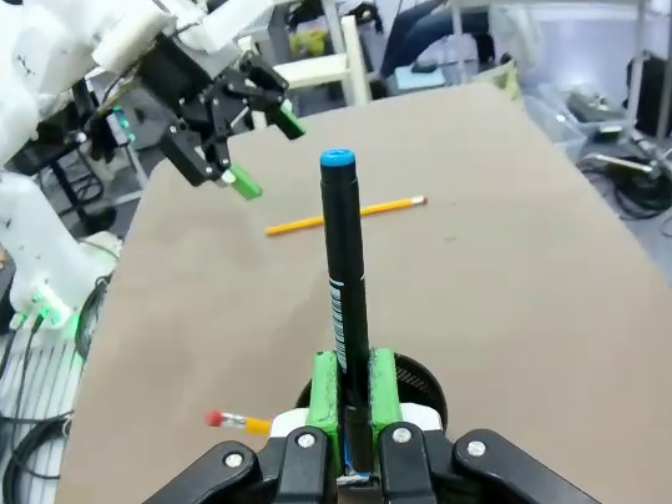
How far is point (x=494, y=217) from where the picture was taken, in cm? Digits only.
45.2
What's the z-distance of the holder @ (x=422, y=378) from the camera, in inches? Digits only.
9.4
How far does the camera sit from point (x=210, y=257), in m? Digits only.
0.509
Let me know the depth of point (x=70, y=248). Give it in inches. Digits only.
26.7
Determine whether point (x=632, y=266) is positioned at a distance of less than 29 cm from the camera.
No
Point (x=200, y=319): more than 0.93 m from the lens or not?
No
